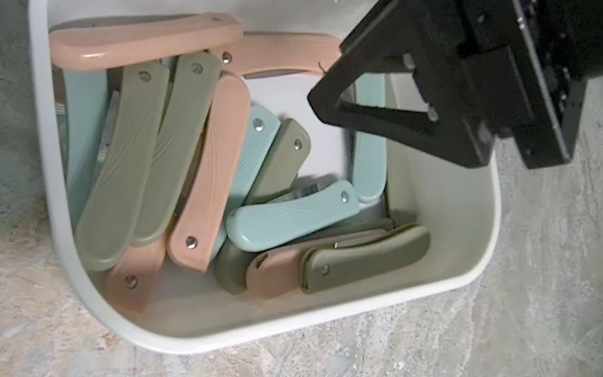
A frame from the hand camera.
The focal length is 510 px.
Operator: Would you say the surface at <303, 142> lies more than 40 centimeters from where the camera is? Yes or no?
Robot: no
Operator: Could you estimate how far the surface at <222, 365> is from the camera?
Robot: around 25.8 centimeters
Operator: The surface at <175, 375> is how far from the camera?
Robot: around 24.3 centimeters
